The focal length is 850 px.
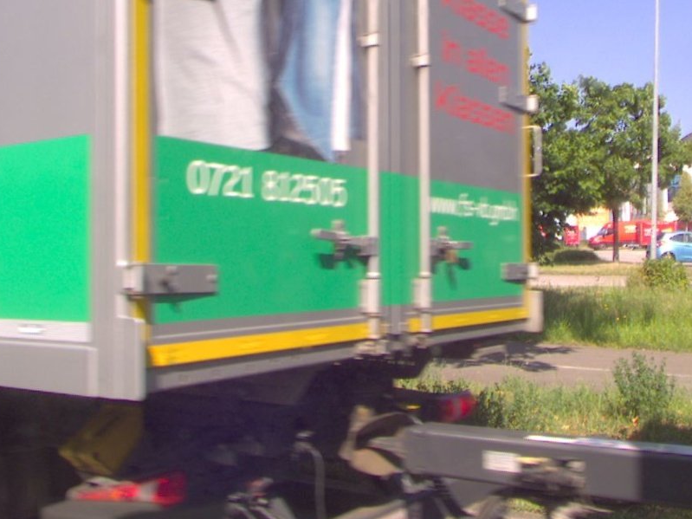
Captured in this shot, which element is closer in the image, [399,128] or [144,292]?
[144,292]

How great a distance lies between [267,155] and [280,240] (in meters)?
0.24

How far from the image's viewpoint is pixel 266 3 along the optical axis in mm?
2410

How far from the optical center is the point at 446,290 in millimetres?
3207

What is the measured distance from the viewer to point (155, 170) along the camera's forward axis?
6.50 feet

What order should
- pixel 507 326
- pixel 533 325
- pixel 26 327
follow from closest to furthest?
pixel 26 327
pixel 507 326
pixel 533 325

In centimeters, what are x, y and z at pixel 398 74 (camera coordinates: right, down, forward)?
(18, -61, 291)

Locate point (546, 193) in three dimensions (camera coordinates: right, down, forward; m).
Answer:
(0.92, -0.29, 3.89)

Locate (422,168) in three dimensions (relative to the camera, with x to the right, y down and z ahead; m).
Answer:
(0.28, -0.32, 3.10)

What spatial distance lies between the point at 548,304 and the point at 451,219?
1.05 meters

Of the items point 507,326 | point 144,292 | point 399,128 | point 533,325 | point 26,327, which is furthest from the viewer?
point 533,325

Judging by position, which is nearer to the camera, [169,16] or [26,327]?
[169,16]

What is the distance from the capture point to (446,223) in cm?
322

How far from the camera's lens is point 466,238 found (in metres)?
3.33

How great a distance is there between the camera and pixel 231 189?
2.26m

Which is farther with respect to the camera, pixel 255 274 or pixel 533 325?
pixel 533 325

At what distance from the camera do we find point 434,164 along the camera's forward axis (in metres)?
3.17

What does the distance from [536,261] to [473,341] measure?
754 mm

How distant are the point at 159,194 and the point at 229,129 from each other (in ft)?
1.13

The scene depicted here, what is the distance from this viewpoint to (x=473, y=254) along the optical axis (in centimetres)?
341

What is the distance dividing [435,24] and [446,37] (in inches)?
2.6

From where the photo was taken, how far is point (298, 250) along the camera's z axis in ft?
8.28

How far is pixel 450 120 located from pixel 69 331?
1.62 meters
